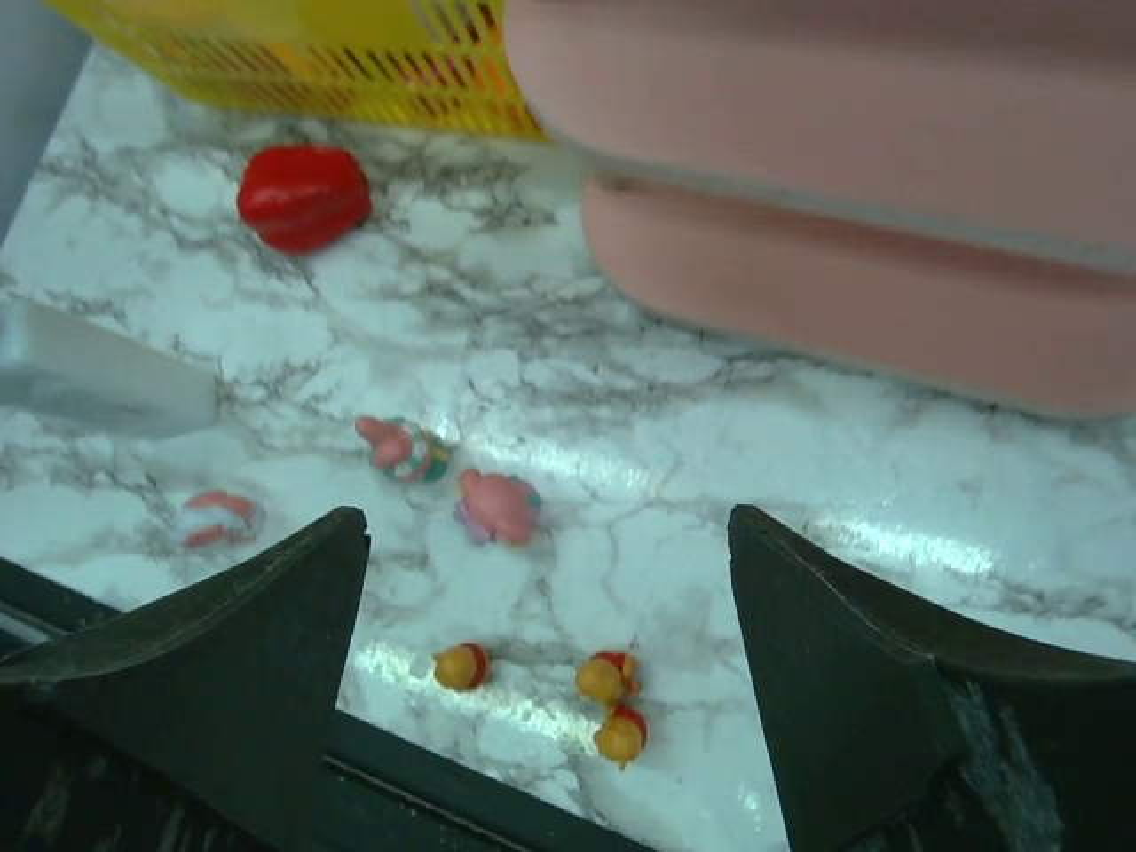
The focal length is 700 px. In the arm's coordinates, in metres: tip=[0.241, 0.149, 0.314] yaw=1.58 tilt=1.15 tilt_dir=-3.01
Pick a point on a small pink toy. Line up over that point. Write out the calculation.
Small pink toy: pixel (499, 506)
Spot straight below the gripper: (687, 583)
Error right in the picture ≈ -0.105 m
Error up in the picture ≈ 0.046 m
Picture right, in the arm's axes = (cos(yaw), sin(yaw)) = (cos(1.58), sin(1.58)) = (-0.009, 1.000)
Picture up, in the arm's axes = (-sin(yaw), cos(yaw)) = (-1.000, -0.009)
Move = error right · picture right + error up · picture up = -0.105 · (-0.009, 1.000) + 0.046 · (-1.000, -0.009) = (-0.045, -0.105) m
Goal = tip + move = (0.241, 0.149) + (-0.045, -0.105) = (0.196, 0.044) m
Length of the move = √((-0.045)² + (-0.105)²) = 0.114 m
Lined up already (within 0.02 m)? 0.114 ≥ 0.02, so no
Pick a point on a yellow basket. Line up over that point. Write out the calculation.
Yellow basket: pixel (412, 63)
Spot straight below the gripper: (687, 583)
Error right in the picture ≈ -0.155 m
Error up in the picture ≈ 0.339 m
Picture right, in the arm's axes = (cos(yaw), sin(yaw)) = (cos(1.58), sin(1.58)) = (-0.009, 1.000)
Picture up, in the arm's axes = (-sin(yaw), cos(yaw)) = (-1.000, -0.009)
Move = error right · picture right + error up · picture up = -0.155 · (-0.009, 1.000) + 0.339 · (-1.000, -0.009) = (-0.338, -0.158) m
Goal = tip + move = (0.241, 0.149) + (-0.338, -0.158) = (-0.097, -0.009) m
Length of the move = √((-0.338)² + (-0.158)²) = 0.373 m
Lined up already (within 0.02 m)? 0.373 ≥ 0.02, so no
